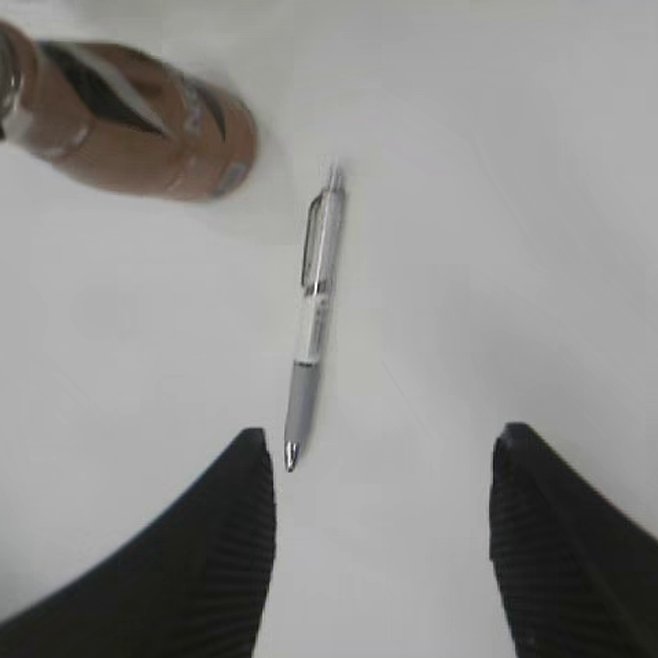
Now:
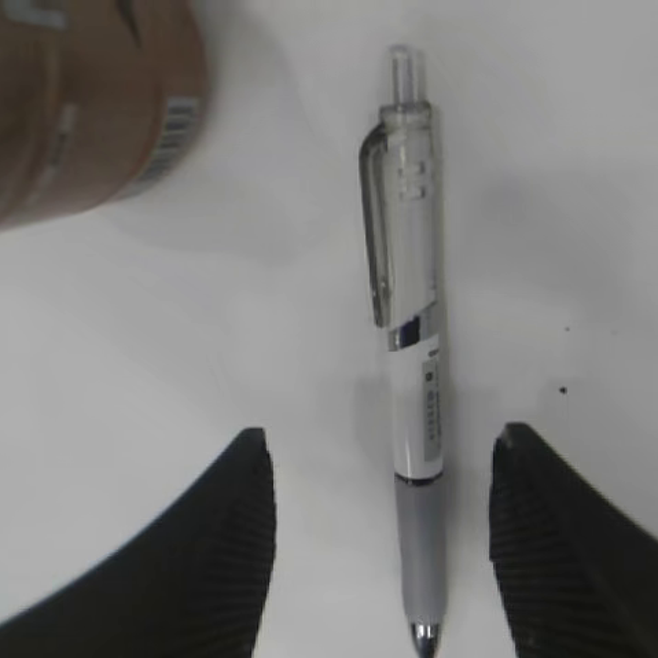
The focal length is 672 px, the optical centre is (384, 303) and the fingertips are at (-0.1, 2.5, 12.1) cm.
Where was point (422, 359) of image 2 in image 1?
[317, 303]
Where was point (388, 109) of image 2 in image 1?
[324, 189]
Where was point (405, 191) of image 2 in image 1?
[324, 225]
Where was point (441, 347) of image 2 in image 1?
[328, 303]
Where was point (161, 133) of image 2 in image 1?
[224, 177]
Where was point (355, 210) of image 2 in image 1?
[303, 232]
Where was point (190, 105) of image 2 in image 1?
[240, 167]
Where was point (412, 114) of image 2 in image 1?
[334, 193]
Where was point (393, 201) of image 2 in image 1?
[319, 229]
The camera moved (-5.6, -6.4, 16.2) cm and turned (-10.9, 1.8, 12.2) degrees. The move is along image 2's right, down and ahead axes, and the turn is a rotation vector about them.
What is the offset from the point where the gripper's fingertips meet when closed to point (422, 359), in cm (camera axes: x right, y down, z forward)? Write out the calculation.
Match in image 1: (317, 303)
Lens distortion: small
Without the rotation = (317, 303) rotated by (10.9, -1.8, -12.2) degrees = (282, 191)
Shift in y = 191 - 359 = -168 px
Pixels from centre = 191 - 303 = -112 px
Depth = (focal length · move down - pixels from centre · move ahead) / shift = (672 · (-6.4) - (-112) · 16.2) / (-168) = (-4300.8 - (-1814.4)) / (-168) = -2486.4 / (-168) = 14.8 cm
Right of the camera = (x - centre x) · depth / focal length = (422 - 384) · 14.8 / 672 = 0.8 cm
Down from the camera = (y - centre y) · depth / focal length = (359 - 303) · 14.8 / 672 = 1.2 cm
Offset = (right, down, depth) - fingertips = (0.8, 1.2, 14.8) - (-0.1, 2.5, 12.1) = (0.9, -1.3, 2.7) cm
Is that point where the fingertips would close? no
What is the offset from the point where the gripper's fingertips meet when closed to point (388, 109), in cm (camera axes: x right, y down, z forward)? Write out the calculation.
Match in image 1: (324, 189)
Lens distortion: small
Without the rotation = (324, 189) rotated by (10.9, -1.8, -12.2) degrees = (261, 70)
Shift in x = 261 - 388 = -127 px
Pixels from centre = 261 - 384 = -123 px
Depth = (focal length · move right - pixels from centre · move ahead) / shift = (672 · (-5.6) - (-123) · 16.2) / (-127) = (-3763.2 - (-1992.6)) / (-127) = -1770.6 / (-127) = 13.9 cm
Right of the camera = (x - centre x) · depth / focal length = (388 - 384) · 13.9 / 672 = 0.1 cm
Down from the camera = (y - centre y) · depth / focal length = (109 - 303) · 13.9 / 672 = -4.0 cm
Offset = (right, down, depth) - fingertips = (0.1, -4.0, 13.9) - (-0.1, 2.5, 12.1) = (0.2, -6.5, 1.8) cm
Is that point where the fingertips would close? no
